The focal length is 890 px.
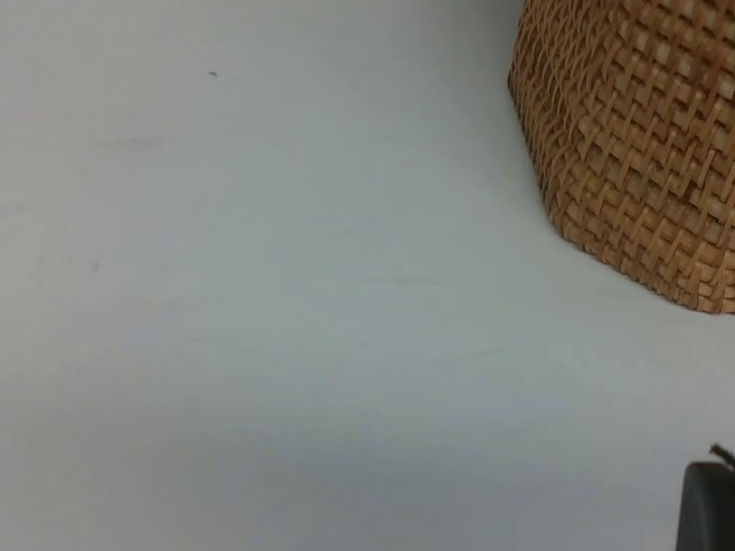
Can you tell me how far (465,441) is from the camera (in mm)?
243

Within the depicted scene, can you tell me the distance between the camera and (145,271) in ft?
0.90

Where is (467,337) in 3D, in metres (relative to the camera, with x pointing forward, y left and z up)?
(0.271, -0.030, -0.019)

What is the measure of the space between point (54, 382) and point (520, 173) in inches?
7.05

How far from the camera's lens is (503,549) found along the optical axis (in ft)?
0.72

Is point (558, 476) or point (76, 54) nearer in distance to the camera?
point (558, 476)

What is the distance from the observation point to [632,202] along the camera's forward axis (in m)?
0.28

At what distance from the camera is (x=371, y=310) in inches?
10.79

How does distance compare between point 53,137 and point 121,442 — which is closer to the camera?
point 121,442

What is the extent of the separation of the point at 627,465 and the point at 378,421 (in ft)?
0.23

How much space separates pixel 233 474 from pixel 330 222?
0.331 ft

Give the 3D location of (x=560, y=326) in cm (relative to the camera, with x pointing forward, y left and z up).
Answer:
(28.0, -6.1, -1.6)

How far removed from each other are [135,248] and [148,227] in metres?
0.01

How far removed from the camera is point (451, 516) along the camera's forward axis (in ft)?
0.74

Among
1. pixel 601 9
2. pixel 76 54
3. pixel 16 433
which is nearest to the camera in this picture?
pixel 16 433

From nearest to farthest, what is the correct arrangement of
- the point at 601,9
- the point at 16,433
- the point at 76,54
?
the point at 16,433, the point at 601,9, the point at 76,54

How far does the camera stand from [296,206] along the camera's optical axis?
0.995 ft

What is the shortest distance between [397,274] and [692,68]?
0.11 m

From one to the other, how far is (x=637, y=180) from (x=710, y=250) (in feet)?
0.10

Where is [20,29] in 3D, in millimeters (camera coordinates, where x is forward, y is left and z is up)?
(354, 127, 91)

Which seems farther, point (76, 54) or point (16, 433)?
point (76, 54)

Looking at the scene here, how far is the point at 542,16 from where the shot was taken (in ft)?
1.09

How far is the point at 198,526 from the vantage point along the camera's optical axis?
0.22 metres
